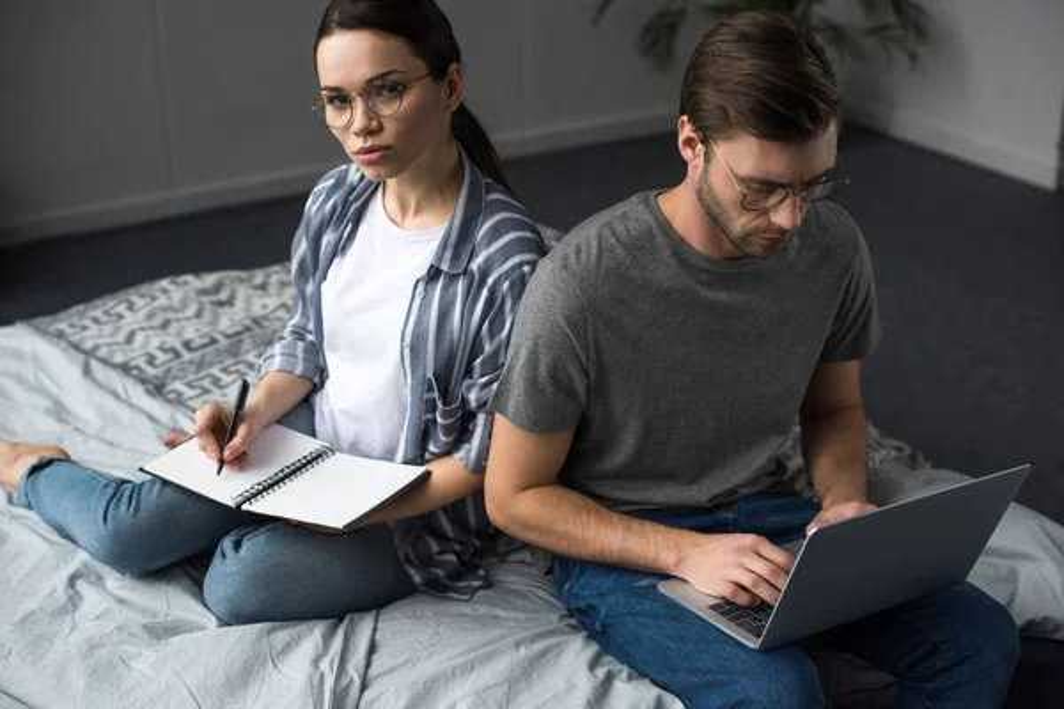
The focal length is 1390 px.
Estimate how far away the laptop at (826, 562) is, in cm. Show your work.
Endpoints: (662, 593), (1029, 469)
Real size ≈ 40.6 cm
Size in the image = sqrt((1029 - 662)^2 + (593 - 469)^2) = 387 px
Distance = focal length * real size / size in the image = 1390 * 40.6 / 387 = 145.8 cm
